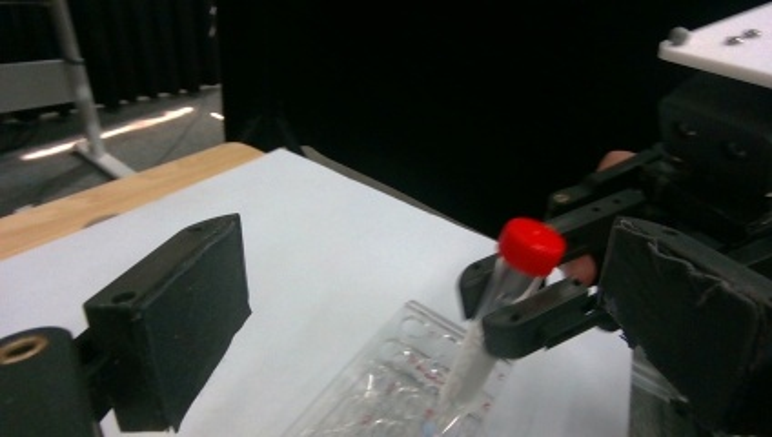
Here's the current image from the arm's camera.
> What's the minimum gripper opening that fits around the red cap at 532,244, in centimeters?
2.1 centimeters
